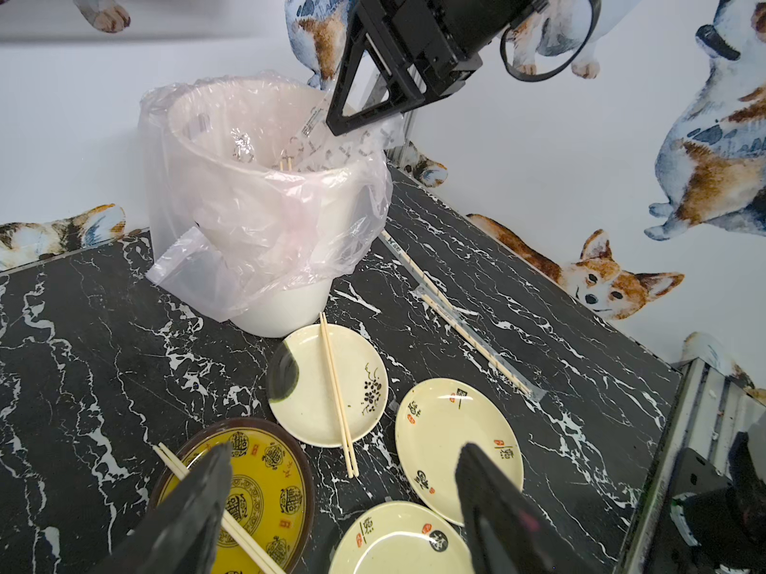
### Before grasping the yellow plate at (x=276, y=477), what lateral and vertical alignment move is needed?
Left: 7.2 cm / down: 22.8 cm.

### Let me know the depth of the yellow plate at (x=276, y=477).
32.8 cm.

